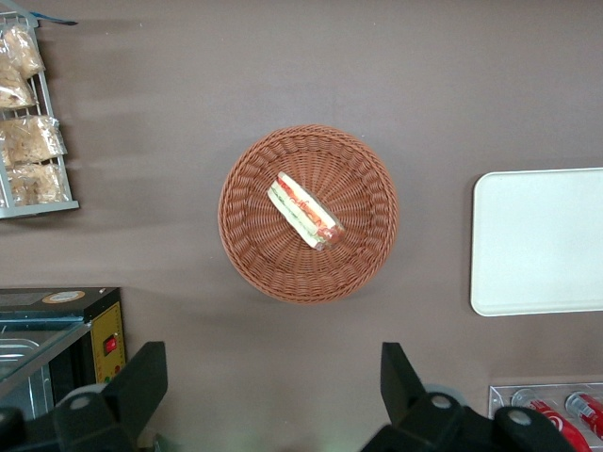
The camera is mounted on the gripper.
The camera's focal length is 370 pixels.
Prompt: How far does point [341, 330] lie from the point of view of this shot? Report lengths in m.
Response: 0.656 metres from the camera.

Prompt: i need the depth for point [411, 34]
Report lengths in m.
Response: Around 0.581 metres.

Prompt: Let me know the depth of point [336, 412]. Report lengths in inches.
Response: The camera is 26.7 inches from point [336, 412].

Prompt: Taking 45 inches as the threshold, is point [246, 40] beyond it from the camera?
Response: No

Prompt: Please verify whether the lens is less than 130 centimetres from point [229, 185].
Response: Yes

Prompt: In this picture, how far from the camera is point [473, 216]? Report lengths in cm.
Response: 62.7 centimetres from the camera.

